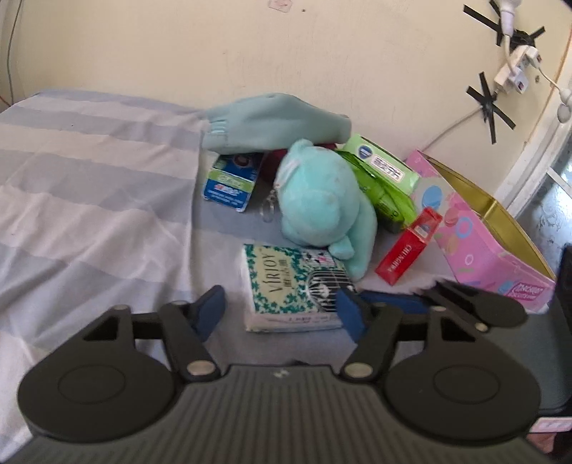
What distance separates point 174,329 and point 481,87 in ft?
2.037

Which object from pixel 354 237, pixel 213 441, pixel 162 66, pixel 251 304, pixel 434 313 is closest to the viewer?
pixel 213 441

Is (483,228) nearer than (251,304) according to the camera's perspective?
No

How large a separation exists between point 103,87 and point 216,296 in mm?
421

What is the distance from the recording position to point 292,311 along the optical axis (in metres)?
0.135

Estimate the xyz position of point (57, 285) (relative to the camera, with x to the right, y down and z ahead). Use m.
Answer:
(-0.122, 0.030, 0.107)

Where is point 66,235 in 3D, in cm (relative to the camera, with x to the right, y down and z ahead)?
(-13.8, 0.3, 13.2)

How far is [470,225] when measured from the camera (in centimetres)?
25.4

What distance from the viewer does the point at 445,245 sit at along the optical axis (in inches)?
11.40

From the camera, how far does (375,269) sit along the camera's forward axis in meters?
0.214

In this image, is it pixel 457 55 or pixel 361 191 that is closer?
pixel 361 191

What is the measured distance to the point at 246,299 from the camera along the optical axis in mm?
139

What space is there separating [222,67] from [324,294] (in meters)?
0.358

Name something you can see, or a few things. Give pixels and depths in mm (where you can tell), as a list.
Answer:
- plush toy [322, 200]: 141 mm
- pink tin [490, 228]
- tissue pack [293, 286]: 147 mm

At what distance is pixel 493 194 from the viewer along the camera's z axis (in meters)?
0.567

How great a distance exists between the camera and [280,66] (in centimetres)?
34.9

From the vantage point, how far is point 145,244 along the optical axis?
0.155m

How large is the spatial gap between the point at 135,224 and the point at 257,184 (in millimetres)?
123
